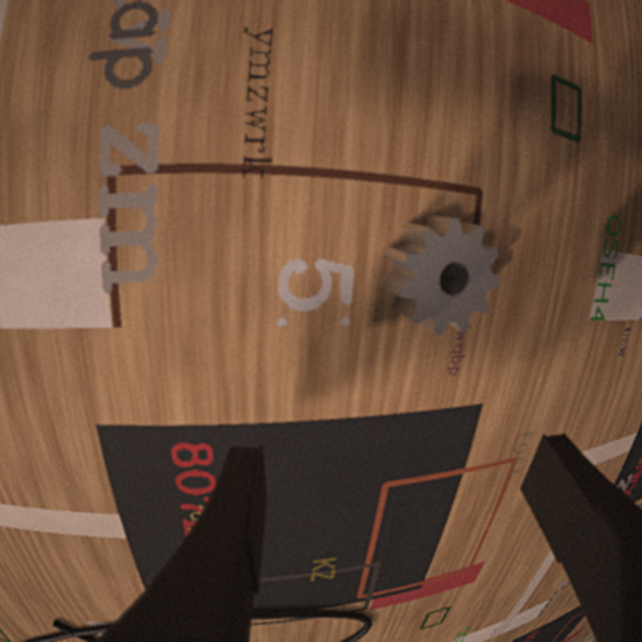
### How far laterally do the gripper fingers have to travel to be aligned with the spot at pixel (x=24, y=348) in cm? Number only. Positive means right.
-10.0

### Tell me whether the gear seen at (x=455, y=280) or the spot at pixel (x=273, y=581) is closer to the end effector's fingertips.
gear seen at (x=455, y=280)

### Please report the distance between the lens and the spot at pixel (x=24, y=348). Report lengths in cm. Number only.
9.2

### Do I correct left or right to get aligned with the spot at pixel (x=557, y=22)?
right

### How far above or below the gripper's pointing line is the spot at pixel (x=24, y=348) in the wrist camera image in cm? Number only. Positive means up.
1.9

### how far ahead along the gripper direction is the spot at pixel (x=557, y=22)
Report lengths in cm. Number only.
6.2

